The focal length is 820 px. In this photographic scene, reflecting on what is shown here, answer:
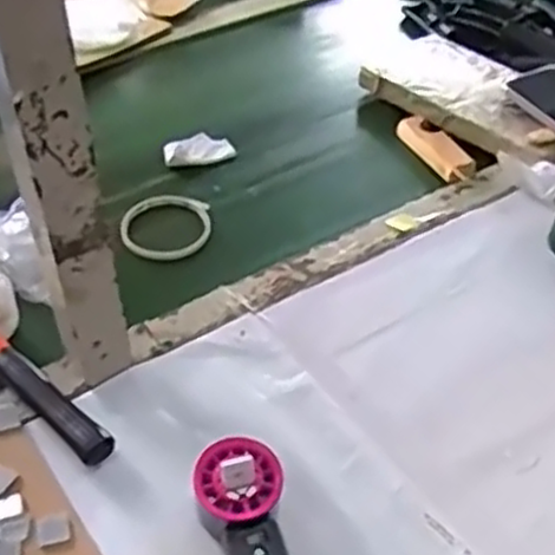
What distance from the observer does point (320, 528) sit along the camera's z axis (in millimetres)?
547

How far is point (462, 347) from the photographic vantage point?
2.214 ft

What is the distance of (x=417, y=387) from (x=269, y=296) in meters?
0.152

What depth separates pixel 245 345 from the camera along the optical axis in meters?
0.671

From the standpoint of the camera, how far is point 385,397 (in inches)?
25.29

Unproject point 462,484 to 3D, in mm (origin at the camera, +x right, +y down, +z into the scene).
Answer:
(134, 150, 584)

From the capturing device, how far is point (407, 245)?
767mm

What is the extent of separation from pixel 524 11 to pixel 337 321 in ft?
1.965

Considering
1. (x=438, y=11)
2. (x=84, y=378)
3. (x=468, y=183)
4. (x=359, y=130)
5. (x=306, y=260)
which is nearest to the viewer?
(x=84, y=378)

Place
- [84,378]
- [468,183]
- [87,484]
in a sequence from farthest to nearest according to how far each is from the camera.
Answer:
[468,183] > [84,378] > [87,484]

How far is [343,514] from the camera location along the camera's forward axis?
55.7 cm

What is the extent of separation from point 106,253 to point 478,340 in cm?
31.6

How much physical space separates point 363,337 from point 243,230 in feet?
0.556

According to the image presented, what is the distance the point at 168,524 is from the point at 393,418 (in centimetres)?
19.0

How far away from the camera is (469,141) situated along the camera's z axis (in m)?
0.860

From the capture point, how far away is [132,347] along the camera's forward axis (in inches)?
25.90

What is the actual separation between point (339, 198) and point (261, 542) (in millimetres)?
402

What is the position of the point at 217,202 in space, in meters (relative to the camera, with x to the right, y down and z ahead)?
(-0.059, -0.074, 0.819)

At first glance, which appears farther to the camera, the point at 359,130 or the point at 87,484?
the point at 359,130

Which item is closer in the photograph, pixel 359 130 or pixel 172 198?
pixel 172 198

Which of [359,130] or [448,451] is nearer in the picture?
[448,451]

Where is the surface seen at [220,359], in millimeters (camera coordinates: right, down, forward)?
(-46, 66, 656)

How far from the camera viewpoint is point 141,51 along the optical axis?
3.351 ft
